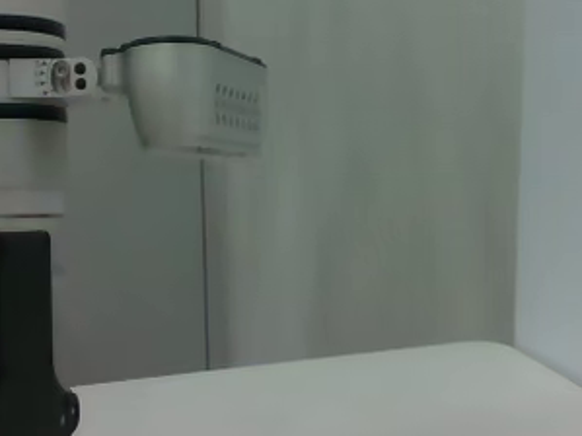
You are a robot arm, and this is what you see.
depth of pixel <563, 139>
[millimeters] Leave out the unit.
873
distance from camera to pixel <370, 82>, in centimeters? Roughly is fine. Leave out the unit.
129
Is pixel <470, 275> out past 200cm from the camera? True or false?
false
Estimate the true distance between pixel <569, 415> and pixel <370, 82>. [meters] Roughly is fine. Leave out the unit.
0.56
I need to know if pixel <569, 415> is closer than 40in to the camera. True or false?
true
